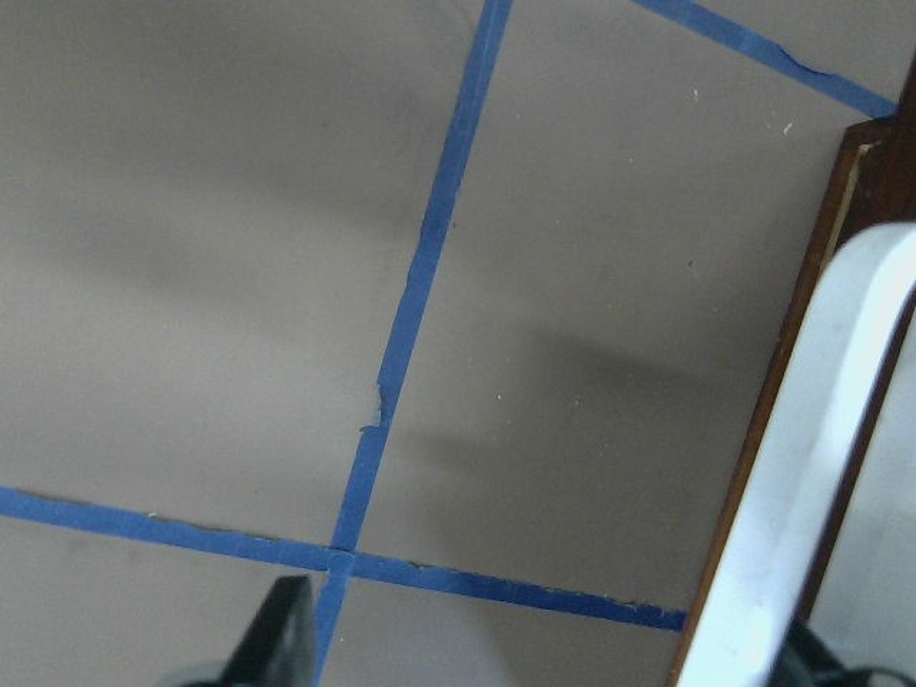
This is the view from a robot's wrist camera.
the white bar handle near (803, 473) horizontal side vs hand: Right.
